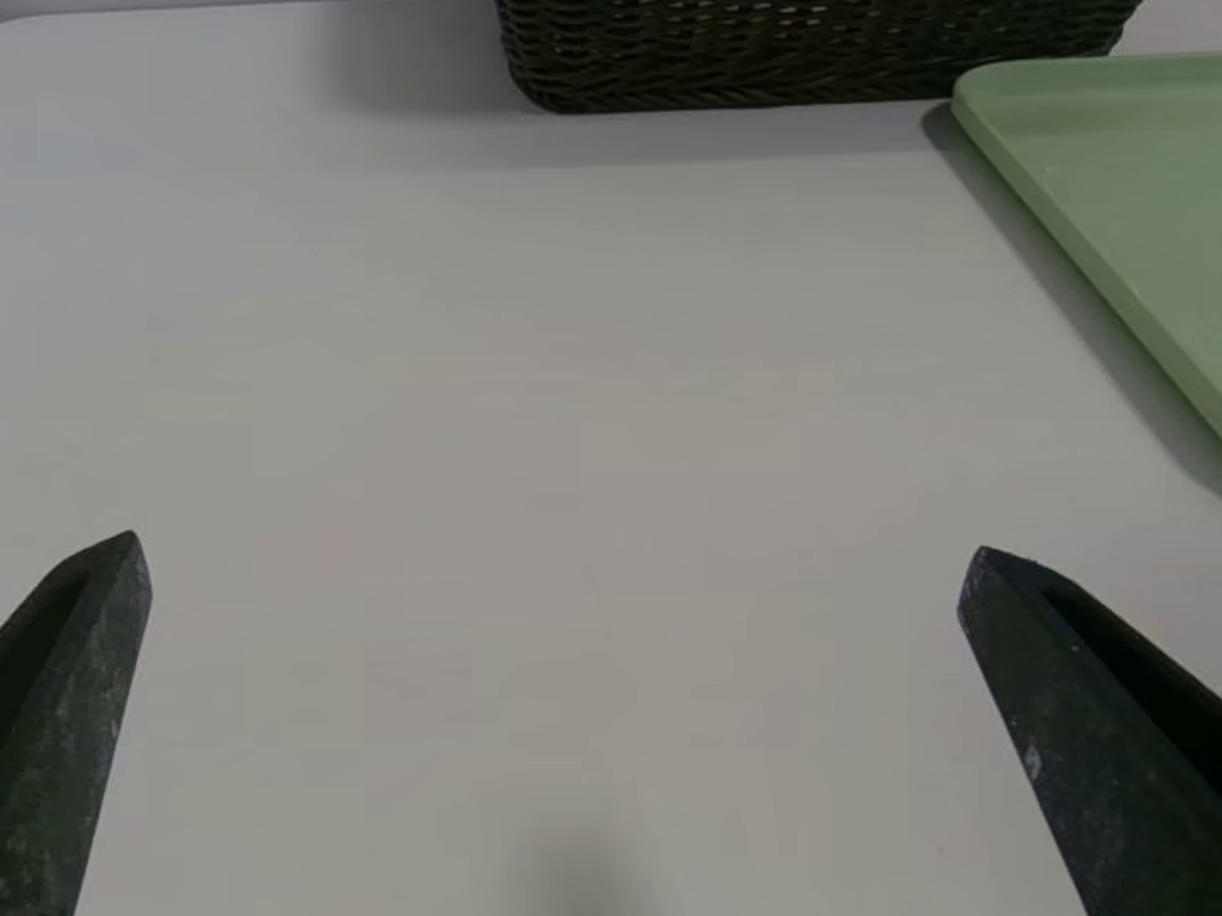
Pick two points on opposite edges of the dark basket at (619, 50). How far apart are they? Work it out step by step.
Real size ≈ 23.3 cm
Opposite edges: (507, 50), (1105, 50)
Size in the image = 1105 − 507 = 598 px
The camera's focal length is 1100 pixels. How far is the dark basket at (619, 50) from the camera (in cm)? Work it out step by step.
Depth = focal length × real size ÷ size in the image = 1100 × 23.3 ÷ 598 = 42.9 cm
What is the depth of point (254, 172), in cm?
41.2
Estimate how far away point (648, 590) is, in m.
0.24
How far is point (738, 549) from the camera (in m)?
0.25
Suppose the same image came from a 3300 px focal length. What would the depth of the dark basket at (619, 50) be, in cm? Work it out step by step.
Depth = focal length × real size ÷ size in the image = 3300 × 23.3 ÷ 598 = 128.6 cm
